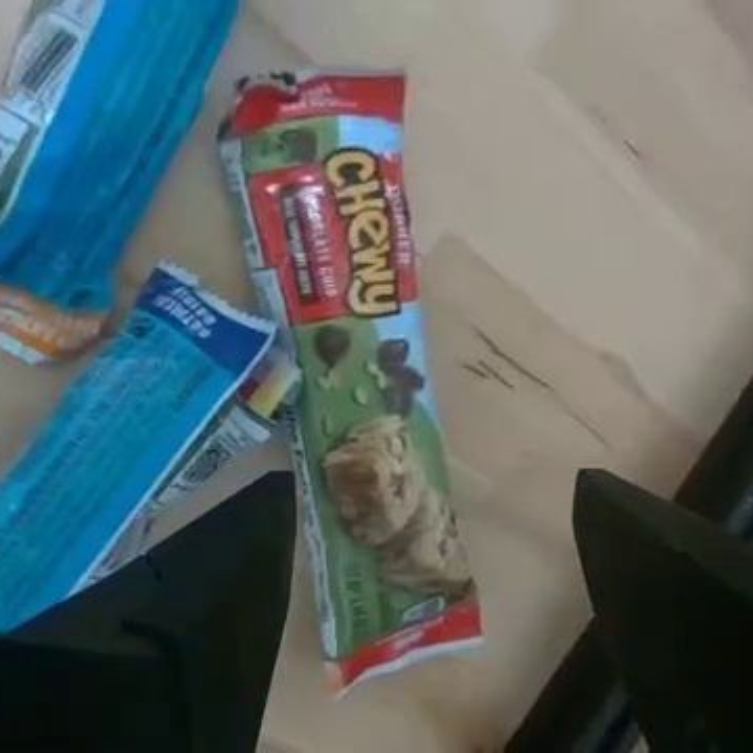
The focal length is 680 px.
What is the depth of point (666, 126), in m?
0.179
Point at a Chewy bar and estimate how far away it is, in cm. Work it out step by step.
Pixel: (369, 358)
Opposite edges: (306, 72), (391, 671)
Span in the image = sqrt((391 - 306)**2 + (671 - 72)**2) = 605 px
Real span ~ 13.7 cm
Depth = focal length * real span / span in the image = 680 * 13.7 / 605 = 15.4 cm
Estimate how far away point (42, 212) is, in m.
0.121
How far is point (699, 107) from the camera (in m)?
0.181
